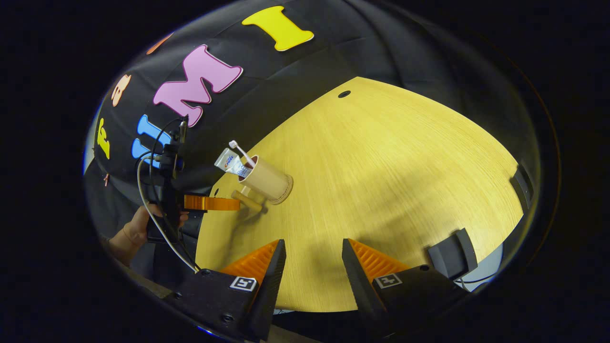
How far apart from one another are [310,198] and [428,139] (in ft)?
0.79

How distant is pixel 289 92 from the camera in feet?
1.75

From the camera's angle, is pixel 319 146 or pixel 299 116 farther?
pixel 299 116

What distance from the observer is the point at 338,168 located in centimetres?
28.0

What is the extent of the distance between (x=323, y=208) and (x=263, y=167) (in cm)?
15.7

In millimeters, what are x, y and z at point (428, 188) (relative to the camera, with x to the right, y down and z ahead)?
(155, 18, 147)

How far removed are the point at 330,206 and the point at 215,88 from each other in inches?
24.58

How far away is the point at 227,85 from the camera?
0.44 metres

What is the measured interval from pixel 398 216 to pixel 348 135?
0.23 m

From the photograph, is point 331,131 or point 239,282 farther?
point 331,131

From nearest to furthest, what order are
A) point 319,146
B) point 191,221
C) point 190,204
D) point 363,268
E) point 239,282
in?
point 239,282, point 363,268, point 190,204, point 319,146, point 191,221

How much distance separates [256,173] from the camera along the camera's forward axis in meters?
0.30

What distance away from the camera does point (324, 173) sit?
298mm

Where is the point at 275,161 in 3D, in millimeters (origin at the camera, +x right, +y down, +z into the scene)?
(-95, -53, 474)

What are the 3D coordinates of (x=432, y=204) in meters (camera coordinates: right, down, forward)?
(0.151, 0.039, 0.133)

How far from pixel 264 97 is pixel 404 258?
2.222 ft

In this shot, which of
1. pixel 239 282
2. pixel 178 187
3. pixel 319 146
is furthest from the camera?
pixel 178 187

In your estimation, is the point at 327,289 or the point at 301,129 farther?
the point at 301,129

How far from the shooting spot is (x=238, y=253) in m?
0.32

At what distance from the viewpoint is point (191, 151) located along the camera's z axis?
611mm

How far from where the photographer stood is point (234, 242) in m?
0.36

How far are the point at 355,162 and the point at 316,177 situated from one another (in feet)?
0.28

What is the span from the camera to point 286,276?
206 mm
